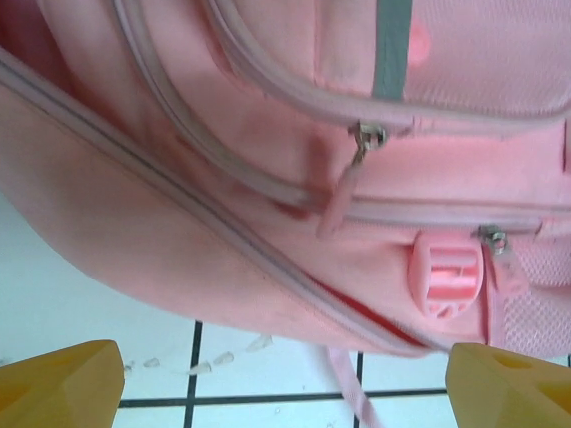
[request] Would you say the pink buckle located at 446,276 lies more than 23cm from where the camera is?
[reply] Nope.
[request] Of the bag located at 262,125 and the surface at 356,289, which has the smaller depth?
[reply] bag located at 262,125
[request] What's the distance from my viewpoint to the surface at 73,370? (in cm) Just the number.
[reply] 7.4
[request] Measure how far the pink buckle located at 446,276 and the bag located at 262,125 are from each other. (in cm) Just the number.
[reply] 10.3
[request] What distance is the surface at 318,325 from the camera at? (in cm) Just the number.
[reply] 16.3
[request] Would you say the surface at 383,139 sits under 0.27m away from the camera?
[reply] Yep.
